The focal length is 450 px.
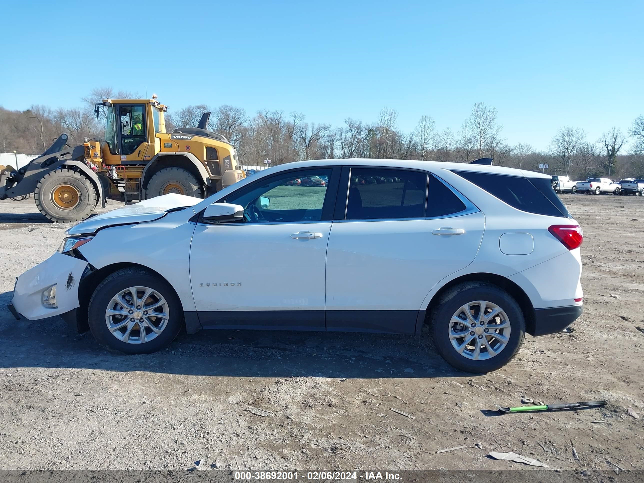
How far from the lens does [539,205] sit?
4004 millimetres

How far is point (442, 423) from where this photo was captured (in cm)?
330

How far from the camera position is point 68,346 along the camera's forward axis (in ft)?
14.6

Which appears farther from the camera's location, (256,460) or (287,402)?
(287,402)

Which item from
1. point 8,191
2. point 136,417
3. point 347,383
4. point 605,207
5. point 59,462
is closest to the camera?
point 59,462

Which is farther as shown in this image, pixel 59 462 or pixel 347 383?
pixel 347 383

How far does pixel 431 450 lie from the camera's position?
9.75 feet

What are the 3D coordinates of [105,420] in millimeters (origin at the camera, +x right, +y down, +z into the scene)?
(-1557, 1291, 3207)

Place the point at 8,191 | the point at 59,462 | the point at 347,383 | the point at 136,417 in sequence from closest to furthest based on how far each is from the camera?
the point at 59,462
the point at 136,417
the point at 347,383
the point at 8,191

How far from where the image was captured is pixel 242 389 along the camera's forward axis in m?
3.71

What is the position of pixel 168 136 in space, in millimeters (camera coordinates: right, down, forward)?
(-4845, -3310, 14031)

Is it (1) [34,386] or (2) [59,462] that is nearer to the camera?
(2) [59,462]

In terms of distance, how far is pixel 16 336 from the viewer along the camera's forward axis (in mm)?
4637

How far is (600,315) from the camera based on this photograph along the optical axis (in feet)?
18.7

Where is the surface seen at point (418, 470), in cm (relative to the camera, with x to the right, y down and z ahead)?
(60, 142, 278)

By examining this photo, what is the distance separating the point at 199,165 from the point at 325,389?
11318mm

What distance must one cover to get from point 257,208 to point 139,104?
11.2m

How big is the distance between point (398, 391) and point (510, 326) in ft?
3.83

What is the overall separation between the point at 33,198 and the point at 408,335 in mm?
25445

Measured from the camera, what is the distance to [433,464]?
9.27 feet

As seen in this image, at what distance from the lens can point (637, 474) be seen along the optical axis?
2.75m

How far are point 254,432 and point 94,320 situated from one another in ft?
6.56

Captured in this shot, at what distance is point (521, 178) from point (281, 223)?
2246 millimetres
